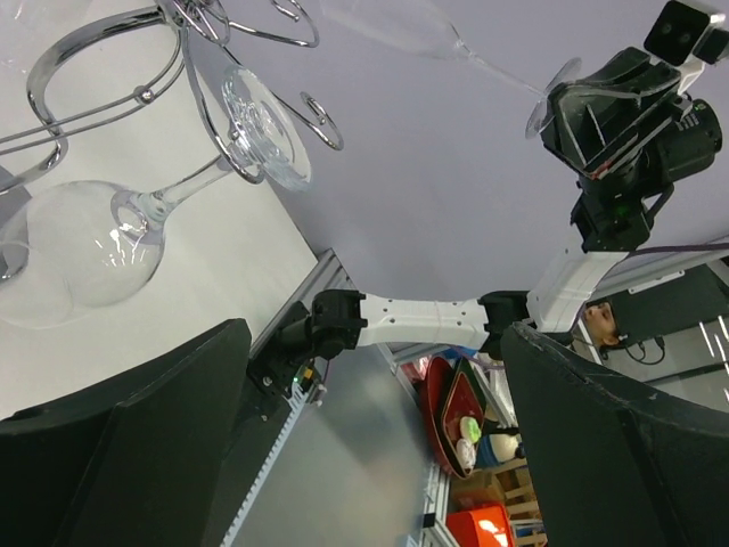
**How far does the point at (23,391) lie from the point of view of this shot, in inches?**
approx. 15.2 in

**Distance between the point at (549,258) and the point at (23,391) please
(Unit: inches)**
approx. 32.2 in

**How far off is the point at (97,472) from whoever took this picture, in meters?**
approx. 0.070 m

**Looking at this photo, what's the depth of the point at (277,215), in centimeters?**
approx. 84.2 cm

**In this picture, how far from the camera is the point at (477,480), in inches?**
approx. 109.7 in

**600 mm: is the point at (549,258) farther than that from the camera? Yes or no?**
yes

